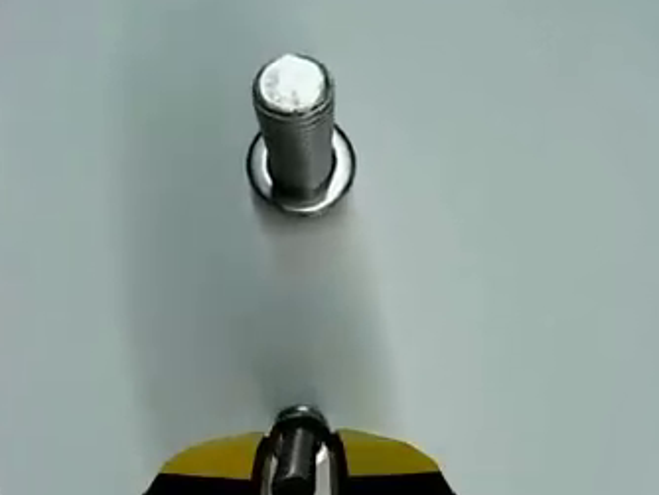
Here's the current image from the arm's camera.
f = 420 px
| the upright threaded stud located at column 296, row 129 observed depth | 3.7 inches. |
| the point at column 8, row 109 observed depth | 6.3 inches. |
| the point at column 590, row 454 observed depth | 5.5 inches. |
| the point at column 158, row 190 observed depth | 6.0 inches. |
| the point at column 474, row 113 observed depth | 6.5 inches. |
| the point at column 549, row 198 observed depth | 6.2 inches. |
